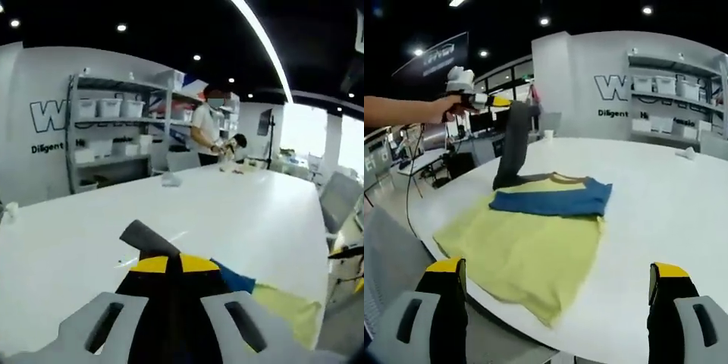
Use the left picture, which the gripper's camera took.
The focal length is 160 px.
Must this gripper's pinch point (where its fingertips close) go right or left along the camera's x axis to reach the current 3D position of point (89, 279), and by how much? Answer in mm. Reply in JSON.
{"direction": "left", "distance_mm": 232}

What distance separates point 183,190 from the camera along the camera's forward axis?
992 millimetres

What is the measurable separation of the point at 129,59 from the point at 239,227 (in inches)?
125.69

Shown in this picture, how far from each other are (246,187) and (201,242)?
2.393 ft

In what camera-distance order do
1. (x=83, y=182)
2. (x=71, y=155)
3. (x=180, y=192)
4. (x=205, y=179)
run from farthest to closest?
1. (x=83, y=182)
2. (x=71, y=155)
3. (x=205, y=179)
4. (x=180, y=192)

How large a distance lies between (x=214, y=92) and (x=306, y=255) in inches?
65.91

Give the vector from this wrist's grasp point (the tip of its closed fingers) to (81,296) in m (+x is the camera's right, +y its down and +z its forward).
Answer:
(-0.230, 0.223, 0.130)

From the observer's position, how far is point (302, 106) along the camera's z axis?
3850 mm

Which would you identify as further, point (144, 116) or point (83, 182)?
point (144, 116)

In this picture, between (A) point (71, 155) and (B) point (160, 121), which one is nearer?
(A) point (71, 155)

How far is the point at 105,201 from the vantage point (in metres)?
0.751

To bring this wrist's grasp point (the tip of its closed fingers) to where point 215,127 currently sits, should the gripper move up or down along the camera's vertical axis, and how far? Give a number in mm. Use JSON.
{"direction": "up", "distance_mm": 684}

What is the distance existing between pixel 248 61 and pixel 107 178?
4.108 metres

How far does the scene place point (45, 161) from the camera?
1691 mm

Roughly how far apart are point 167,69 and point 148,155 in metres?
2.180

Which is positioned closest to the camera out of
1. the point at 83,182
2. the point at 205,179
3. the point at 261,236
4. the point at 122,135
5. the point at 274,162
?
the point at 261,236

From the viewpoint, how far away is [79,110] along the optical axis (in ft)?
4.945

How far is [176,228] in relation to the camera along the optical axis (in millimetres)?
597

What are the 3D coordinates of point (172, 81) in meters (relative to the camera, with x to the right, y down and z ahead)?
(-0.155, -1.770, 2.447)

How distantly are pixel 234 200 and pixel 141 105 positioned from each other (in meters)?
1.918

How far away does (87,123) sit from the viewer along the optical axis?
81.95 inches

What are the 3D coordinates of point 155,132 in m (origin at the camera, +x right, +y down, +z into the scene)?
(-0.527, -0.979, 3.046)

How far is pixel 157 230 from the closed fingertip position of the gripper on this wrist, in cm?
47.3

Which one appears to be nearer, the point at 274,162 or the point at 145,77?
the point at 145,77

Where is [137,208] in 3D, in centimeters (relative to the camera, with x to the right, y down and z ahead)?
(-20.5, 12.1, 72.2)

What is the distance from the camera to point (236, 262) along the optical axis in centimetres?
43.0

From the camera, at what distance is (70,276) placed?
0.299m
